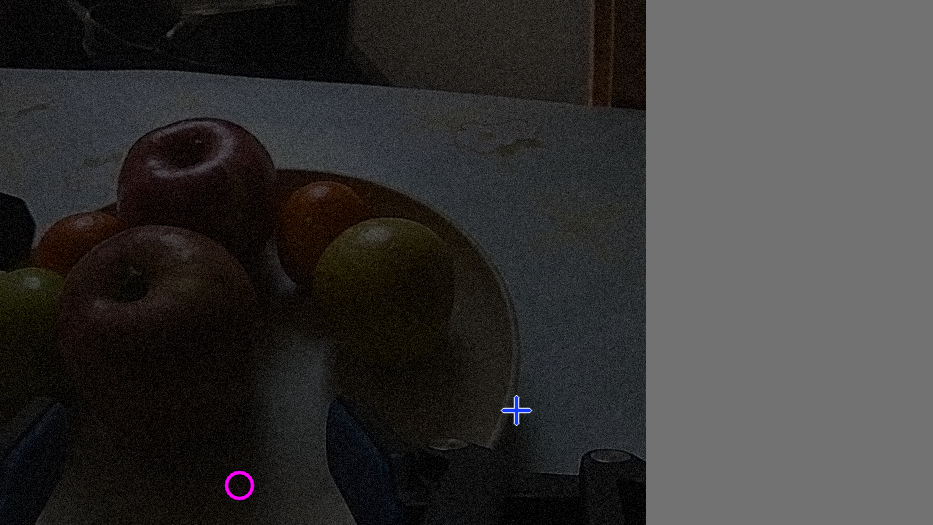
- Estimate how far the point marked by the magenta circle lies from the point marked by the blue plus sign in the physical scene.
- The distance is about 0.090 m.
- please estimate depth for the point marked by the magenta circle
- Around 0.217 m.
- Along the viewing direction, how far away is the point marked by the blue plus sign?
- Approximately 0.231 m.
